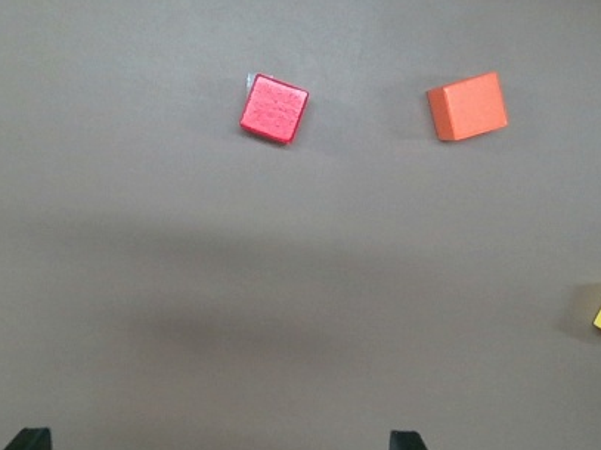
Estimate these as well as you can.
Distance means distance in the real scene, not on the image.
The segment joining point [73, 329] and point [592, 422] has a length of 561 mm.
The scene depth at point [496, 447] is 630 mm.
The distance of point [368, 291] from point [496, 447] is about 228 mm.
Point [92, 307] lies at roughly 569 mm from the camera.
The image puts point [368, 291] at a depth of 590 mm.
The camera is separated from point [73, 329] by 571 mm.
